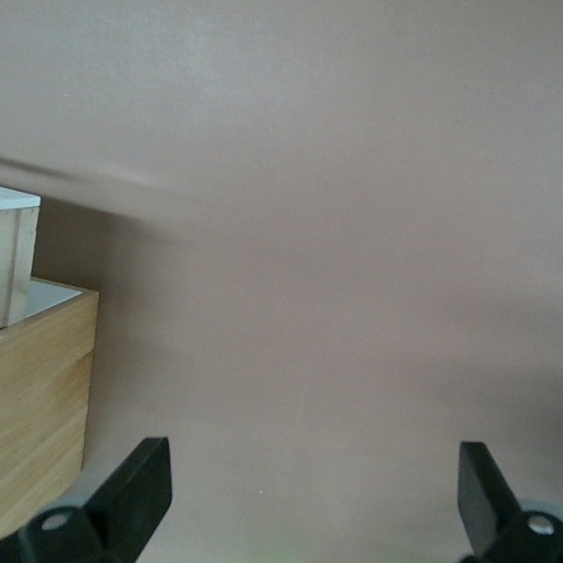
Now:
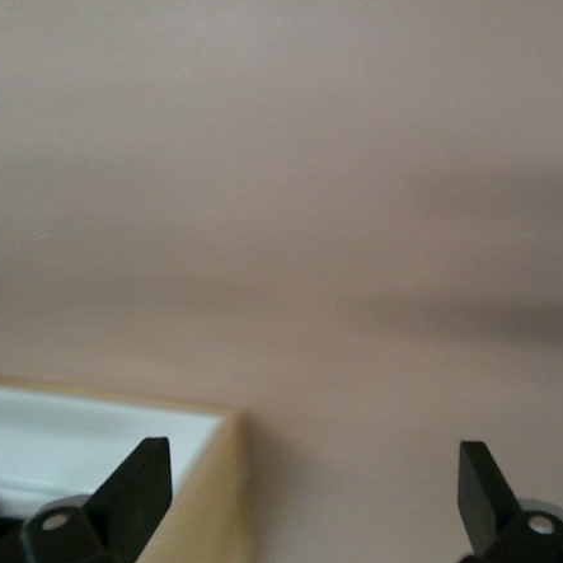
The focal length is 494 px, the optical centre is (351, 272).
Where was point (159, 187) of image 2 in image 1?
[63, 120]
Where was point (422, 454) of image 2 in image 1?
[223, 340]
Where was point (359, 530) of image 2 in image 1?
[172, 402]
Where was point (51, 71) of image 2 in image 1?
[0, 29]
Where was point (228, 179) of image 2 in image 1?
[112, 122]
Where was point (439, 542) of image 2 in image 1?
[230, 415]
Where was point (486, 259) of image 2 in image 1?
[273, 200]
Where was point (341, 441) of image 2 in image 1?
[166, 325]
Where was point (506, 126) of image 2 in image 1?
[289, 116]
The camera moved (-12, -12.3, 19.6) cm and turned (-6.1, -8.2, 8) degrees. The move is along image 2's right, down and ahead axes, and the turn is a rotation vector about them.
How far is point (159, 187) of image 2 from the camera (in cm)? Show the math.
Match in image 1: (63, 120)
Lens distortion: small
Without the rotation = (63, 120) rotated by (6.1, 8.2, -8) degrees = (123, 110)
Parallax in y = 110 − 187 = -77 px
Pixels from centre = 110 − 272 = -162 px
Depth = (focal length × move down − pixels from centre × move ahead) ÷ parallax = (494 × (-12.3) − (-162) × 19.6) ÷ (-77) = (-6076.2 − (-3175.2)) ÷ (-77) = -2901 ÷ (-77) = 37.7 cm
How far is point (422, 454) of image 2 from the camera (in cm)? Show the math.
Match in image 1: (223, 340)
Lens distortion: small
Without the rotation = (223, 340) rotated by (6.1, 8.2, -8) degrees = (304, 298)
Parallax in y = 298 − 454 = -156 px
Pixels from centre = 298 − 272 = 26 px
Depth = (focal length × move down − pixels from centre × move ahead) ÷ parallax = (494 × (-12.3) − 26 × 19.6) ÷ (-156) = (-6076.2 − 509.6) ÷ (-156) = -6585.8 ÷ (-156) = 42.2 cm
